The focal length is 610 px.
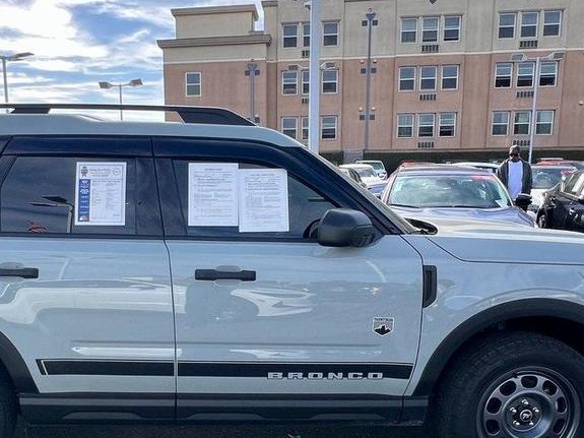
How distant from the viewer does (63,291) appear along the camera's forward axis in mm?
2863

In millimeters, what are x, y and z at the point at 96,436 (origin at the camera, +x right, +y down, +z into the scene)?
(-1249, 1394, 3689)

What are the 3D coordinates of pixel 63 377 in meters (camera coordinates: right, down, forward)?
(-1.17, 0.81, 2.94)

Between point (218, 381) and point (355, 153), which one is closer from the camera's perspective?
point (218, 381)

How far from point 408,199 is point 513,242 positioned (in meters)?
4.99

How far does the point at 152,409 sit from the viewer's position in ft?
9.91

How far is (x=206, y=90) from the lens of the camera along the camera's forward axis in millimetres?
42524

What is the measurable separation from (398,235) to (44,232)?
1806 mm

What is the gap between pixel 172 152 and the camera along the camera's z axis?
10.3 feet

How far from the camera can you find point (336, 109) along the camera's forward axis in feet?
139

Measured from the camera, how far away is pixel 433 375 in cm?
316

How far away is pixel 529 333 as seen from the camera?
3.31 meters

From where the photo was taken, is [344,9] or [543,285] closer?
[543,285]

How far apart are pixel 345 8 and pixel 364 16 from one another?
4.32ft

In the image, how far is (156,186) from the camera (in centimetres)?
308

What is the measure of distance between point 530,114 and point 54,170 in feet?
140

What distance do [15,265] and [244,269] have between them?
112cm

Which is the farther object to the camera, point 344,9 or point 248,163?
point 344,9

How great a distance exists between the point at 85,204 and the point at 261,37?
4003cm

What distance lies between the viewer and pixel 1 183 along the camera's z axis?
2.98 meters

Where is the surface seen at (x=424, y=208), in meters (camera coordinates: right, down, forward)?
(1.64, -0.11, 7.86)
